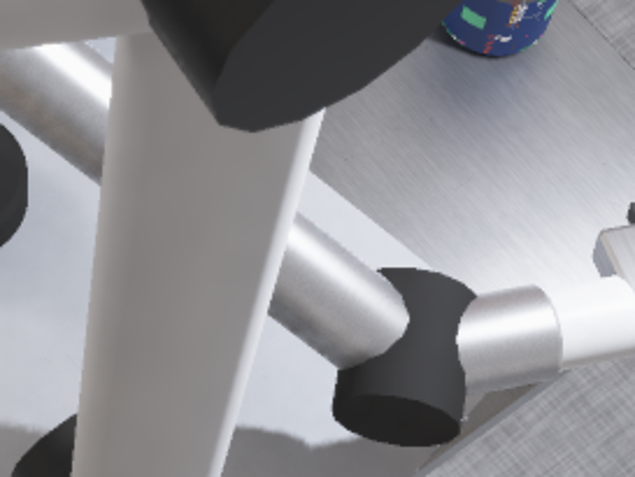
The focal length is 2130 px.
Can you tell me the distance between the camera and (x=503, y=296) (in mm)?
1050

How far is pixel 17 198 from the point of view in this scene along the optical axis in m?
1.165

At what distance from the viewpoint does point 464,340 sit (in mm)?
1032

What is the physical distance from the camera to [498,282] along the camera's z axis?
1.213m

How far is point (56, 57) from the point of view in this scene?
939 mm

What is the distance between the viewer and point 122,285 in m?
0.719
